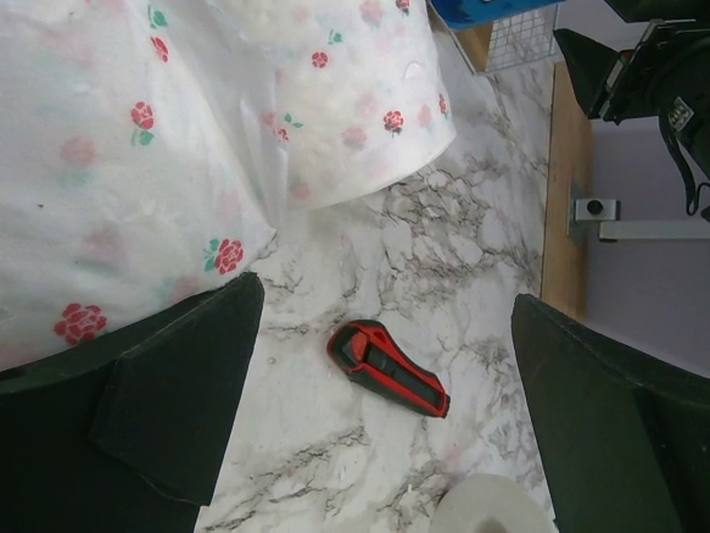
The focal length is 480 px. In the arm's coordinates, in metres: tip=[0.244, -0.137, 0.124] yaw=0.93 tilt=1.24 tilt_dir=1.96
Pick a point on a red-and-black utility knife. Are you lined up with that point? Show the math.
Red-and-black utility knife: pixel (361, 346)
Spot straight below the gripper: (162, 298)
Gap right in the picture ≈ 0.124 m
Gap up in the picture ≈ -0.035 m
Picture right, in the arm's axes = (cos(yaw), sin(yaw)) = (cos(0.93), sin(0.93)) = (0.598, 0.802)
Picture up, in the arm's axes = (-sin(yaw), cos(yaw)) = (-0.802, 0.598)
Move = gap right × picture right + gap up × picture up = 0.124 × (0.598, 0.802) + (-0.035) × (-0.802, 0.598) = (0.102, 0.079) m
Target = tip + move = (0.244, -0.137) + (0.102, 0.079) = (0.346, -0.058) m
Distance to move = √(0.102² + 0.079²) = 0.129 m
Lined up (within 0.02 m)? 0.129 ≥ 0.02, so no
